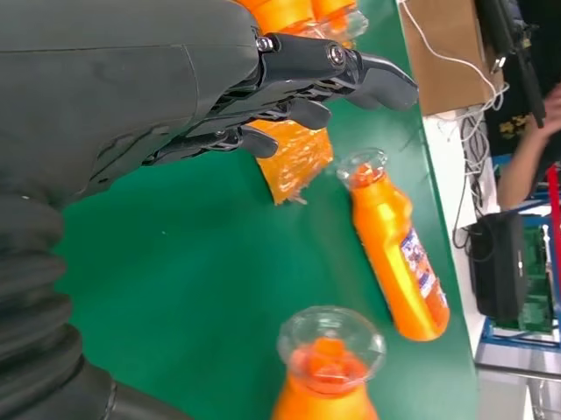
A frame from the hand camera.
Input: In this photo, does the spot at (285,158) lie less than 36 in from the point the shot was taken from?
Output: yes
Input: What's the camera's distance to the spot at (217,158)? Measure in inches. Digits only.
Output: 14.0
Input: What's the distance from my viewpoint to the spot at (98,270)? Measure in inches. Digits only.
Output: 10.7
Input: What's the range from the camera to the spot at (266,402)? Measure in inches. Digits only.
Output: 14.5
